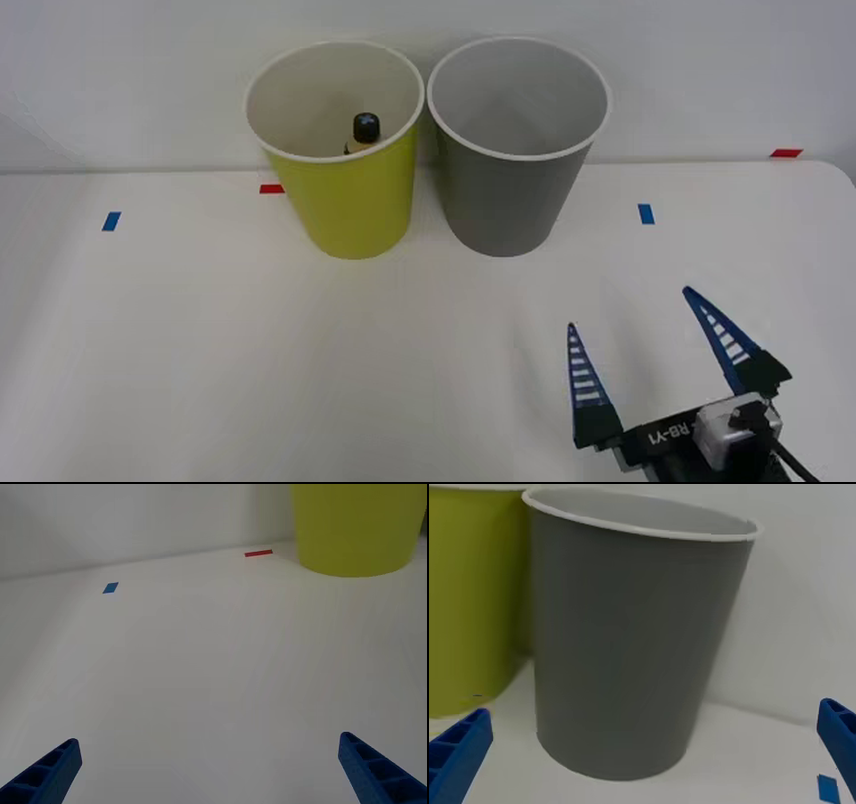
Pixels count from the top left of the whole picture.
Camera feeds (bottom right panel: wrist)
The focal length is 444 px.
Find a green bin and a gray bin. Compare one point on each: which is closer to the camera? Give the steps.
Green bin: at (443, 599), depth: about 38.6 cm
Gray bin: at (630, 644), depth: about 33.6 cm
Comparison: 33.6 < 38.6
Closer: gray bin
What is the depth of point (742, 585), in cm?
49.6
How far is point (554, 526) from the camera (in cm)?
31.5
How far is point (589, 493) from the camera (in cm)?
45.1
